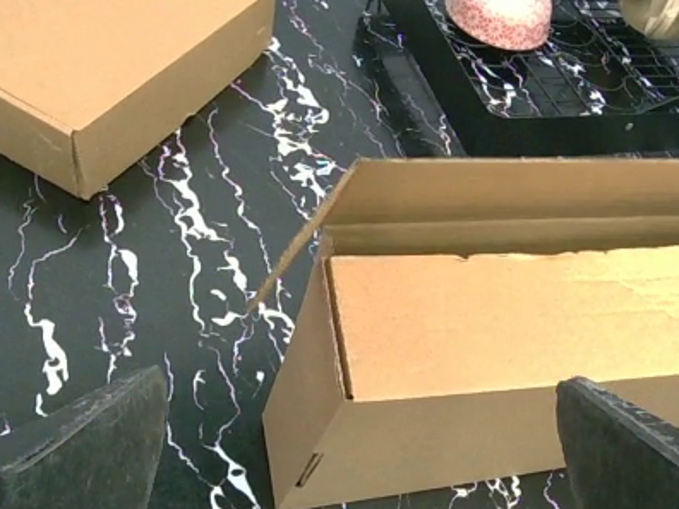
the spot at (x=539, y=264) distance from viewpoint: 28 centimeters
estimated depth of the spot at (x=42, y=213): 48 centimeters
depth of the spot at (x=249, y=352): 44 centimeters
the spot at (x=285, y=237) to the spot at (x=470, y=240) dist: 24 centimeters
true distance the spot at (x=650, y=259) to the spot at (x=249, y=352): 25 centimeters
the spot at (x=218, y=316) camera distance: 45 centimeters
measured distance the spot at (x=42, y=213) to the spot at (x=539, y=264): 35 centimeters
